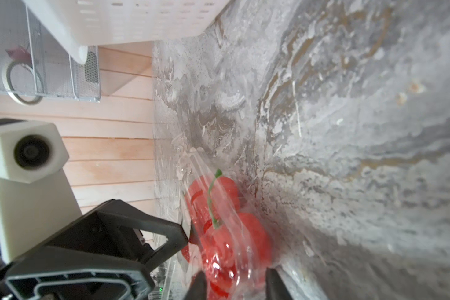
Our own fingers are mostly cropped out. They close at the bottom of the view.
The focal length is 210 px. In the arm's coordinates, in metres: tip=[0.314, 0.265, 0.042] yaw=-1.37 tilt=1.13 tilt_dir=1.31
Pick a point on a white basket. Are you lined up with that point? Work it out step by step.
White basket: at (88, 14)
Spot straight below the gripper: (290, 266)
Error right in the image ≈ -0.065 m
Error up in the image ≈ 0.128 m
Image right, in the arm's axes = (cos(yaw), sin(yaw)) = (cos(-1.37), sin(-1.37)) = (0.199, -0.980)
Image up, in the arm's axes = (-sin(yaw), cos(yaw)) = (0.980, 0.199)
Move = error right × image right + error up × image up = -0.065 × (0.199, -0.980) + 0.128 × (0.980, 0.199) = (0.113, 0.089) m
Target = tip + move = (0.314, 0.265) + (0.113, 0.089) = (0.427, 0.354) m
Distance to move = √(0.113² + 0.089²) = 0.144 m
Lined up (within 0.02 m)? 0.144 ≥ 0.02, so no
